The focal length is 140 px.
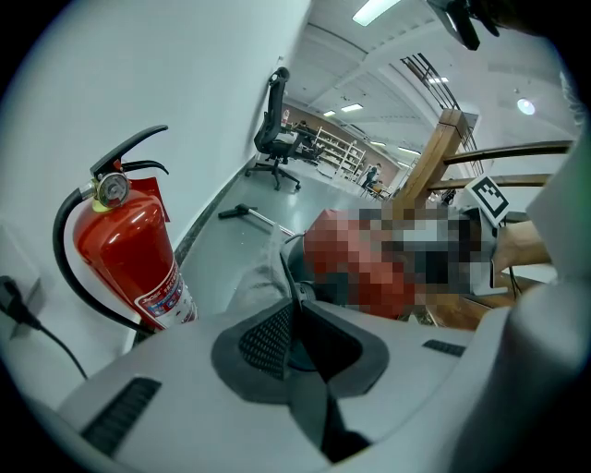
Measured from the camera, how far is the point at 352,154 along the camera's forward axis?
470.8 cm

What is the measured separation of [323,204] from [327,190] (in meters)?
0.81

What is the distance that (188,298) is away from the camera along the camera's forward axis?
0.851ft

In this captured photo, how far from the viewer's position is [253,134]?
4.281 ft

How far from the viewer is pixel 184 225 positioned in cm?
45.0

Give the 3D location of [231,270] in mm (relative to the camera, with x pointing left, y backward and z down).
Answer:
(258, -530, 156)

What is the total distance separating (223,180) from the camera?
2.706 feet

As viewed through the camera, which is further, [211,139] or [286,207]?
[286,207]

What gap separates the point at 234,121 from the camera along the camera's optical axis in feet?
2.04

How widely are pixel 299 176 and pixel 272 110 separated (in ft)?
4.18

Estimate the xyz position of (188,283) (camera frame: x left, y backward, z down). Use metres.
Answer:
(0.378, -0.411, 0.183)

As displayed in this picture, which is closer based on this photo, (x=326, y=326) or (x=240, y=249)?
(x=326, y=326)

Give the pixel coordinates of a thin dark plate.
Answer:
(284, 263)

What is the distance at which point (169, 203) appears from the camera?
1.058 ft

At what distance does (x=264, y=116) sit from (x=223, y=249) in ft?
4.44

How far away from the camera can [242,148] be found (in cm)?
106.0

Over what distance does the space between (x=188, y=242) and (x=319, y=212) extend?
3.858 ft

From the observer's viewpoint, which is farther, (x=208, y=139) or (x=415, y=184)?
(x=415, y=184)
